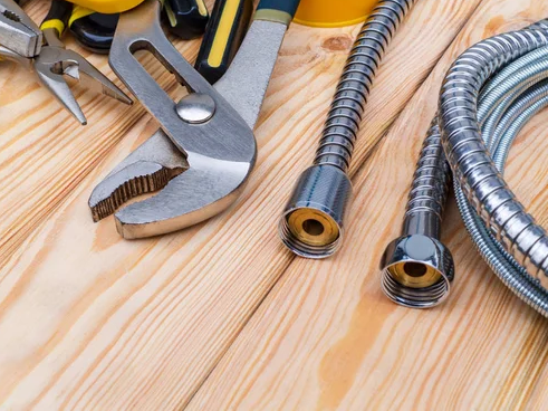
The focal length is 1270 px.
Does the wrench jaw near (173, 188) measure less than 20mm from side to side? No.
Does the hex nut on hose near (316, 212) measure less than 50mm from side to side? Yes.
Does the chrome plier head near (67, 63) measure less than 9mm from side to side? No.
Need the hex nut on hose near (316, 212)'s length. 35mm.
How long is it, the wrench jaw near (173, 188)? 64mm.
